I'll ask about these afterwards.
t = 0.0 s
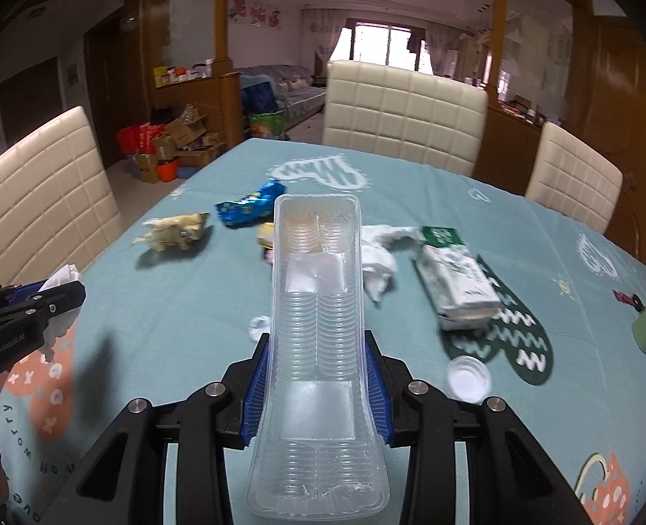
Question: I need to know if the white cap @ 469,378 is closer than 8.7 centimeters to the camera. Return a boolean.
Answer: false

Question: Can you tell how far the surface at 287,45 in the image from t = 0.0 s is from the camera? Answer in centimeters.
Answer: 382.8

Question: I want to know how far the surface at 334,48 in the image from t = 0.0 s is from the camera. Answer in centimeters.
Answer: 440.6

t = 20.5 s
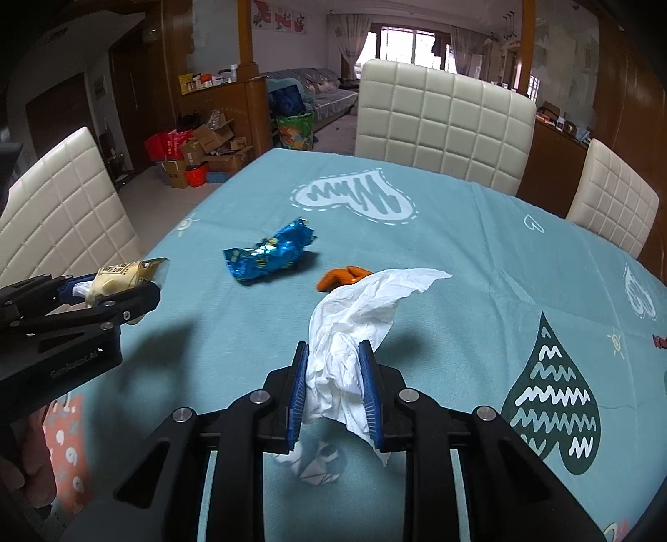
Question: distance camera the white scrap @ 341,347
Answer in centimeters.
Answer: 11.6

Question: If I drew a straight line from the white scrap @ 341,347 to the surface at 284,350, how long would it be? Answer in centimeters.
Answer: 8.2

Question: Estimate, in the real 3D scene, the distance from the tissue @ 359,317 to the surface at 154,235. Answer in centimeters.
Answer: 199.0

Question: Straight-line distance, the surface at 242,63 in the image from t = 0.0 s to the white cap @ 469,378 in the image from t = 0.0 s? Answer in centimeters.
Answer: 425.6

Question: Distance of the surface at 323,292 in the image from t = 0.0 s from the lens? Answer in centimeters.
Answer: 14.6

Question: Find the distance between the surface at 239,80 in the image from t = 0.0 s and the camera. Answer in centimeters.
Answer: 177.4

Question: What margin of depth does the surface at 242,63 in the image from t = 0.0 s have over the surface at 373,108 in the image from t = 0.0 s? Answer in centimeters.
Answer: 238.5

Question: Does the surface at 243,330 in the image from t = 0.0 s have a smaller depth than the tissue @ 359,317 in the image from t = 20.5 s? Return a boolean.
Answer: false

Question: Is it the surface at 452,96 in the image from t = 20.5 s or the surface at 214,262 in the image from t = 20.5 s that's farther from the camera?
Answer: surface at 452,96 in the image from t = 20.5 s

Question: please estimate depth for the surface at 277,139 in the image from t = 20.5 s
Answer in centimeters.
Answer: 221.0

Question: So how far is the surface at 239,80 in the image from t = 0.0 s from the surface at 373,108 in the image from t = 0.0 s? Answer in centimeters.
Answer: 185.6

